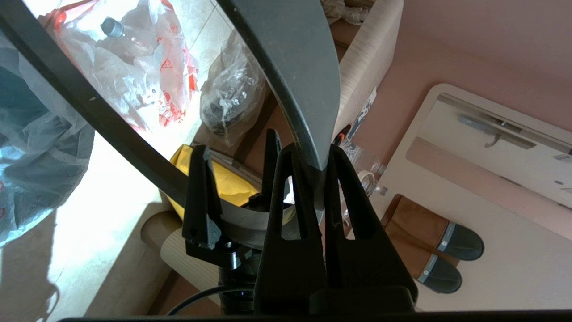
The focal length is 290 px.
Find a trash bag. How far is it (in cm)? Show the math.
Location: (233, 90)
Edge pixels: (208, 73), (261, 107)
Size in pixels = √((261 - 208)² + (107 - 73)²) = 63 px
Real size ≈ 19.3 cm
Depth = focal length × real size / size in pixels = 290 × 19.3 / 63 = 88.8 cm
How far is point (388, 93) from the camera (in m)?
1.08
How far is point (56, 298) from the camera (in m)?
0.77
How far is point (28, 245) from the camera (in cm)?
65.1
